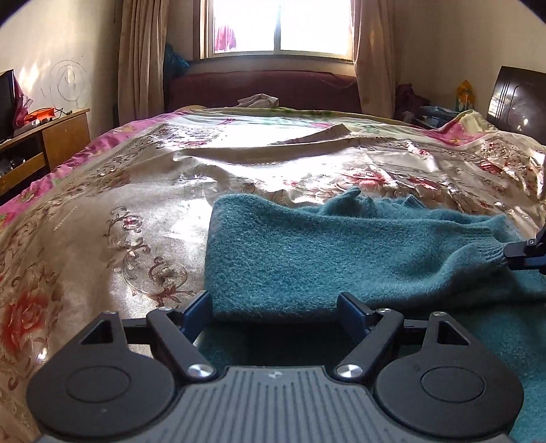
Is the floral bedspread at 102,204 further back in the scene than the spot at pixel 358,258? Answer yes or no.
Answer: Yes
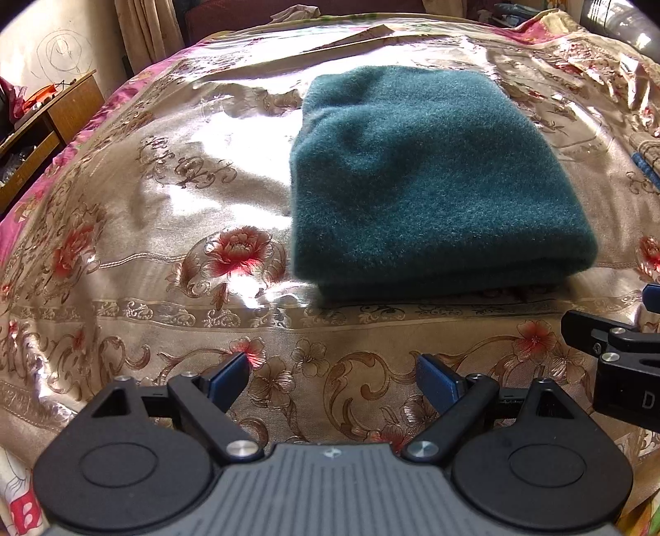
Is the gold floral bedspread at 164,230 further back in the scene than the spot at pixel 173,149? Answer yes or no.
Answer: No
